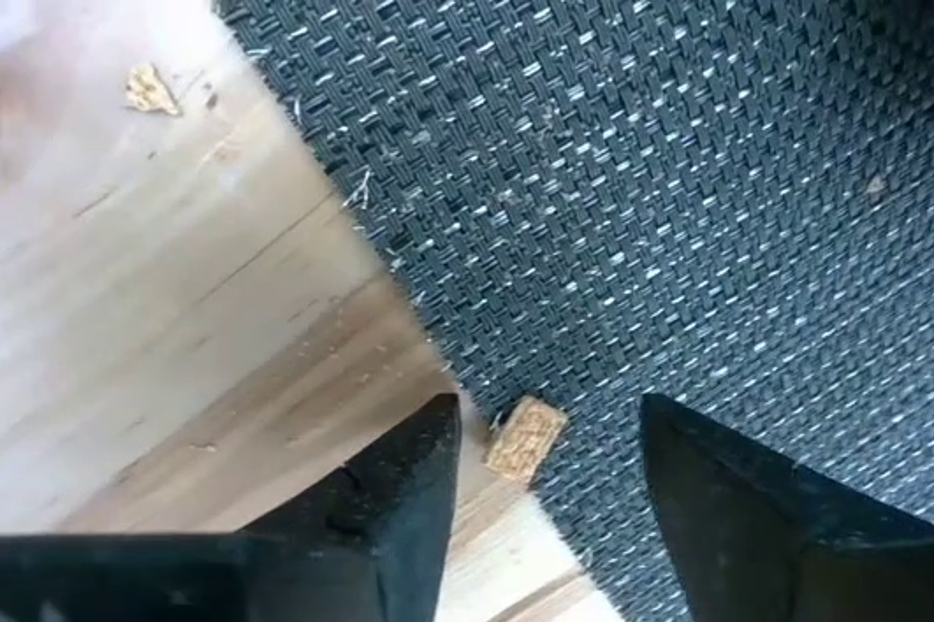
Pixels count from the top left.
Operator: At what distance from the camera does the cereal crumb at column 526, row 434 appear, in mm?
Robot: 126 mm.
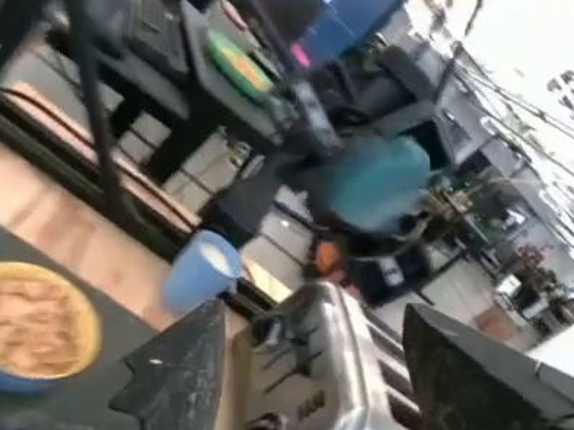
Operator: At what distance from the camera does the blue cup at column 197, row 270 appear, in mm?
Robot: 614 mm.
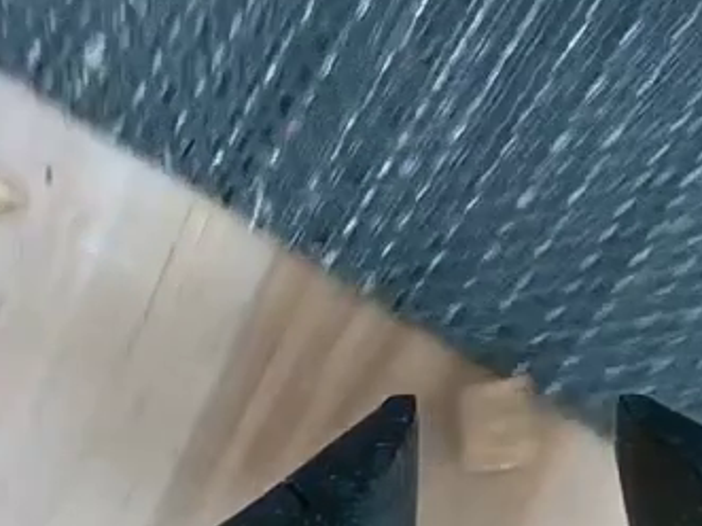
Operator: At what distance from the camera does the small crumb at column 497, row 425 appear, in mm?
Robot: 133 mm.
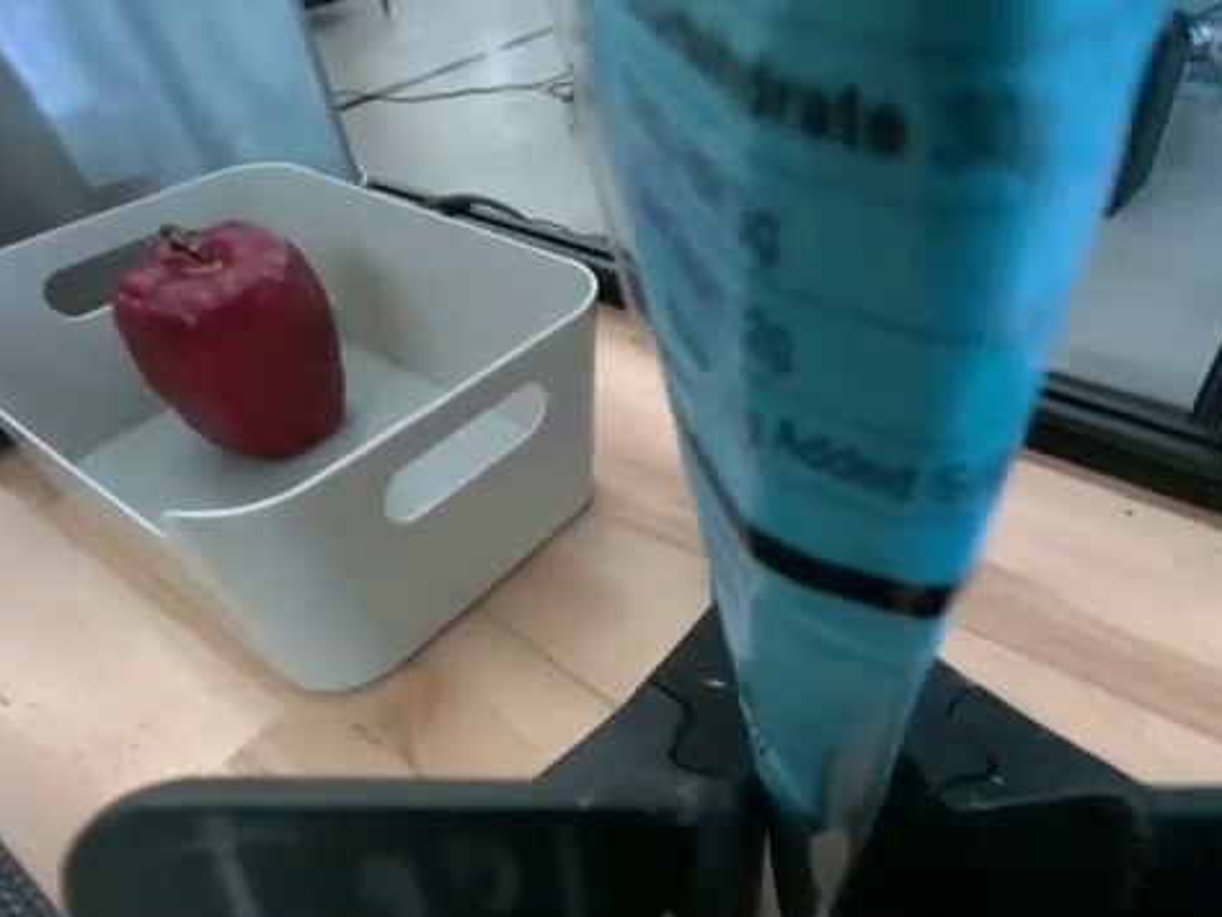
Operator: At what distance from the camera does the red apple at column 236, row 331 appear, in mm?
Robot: 272 mm.
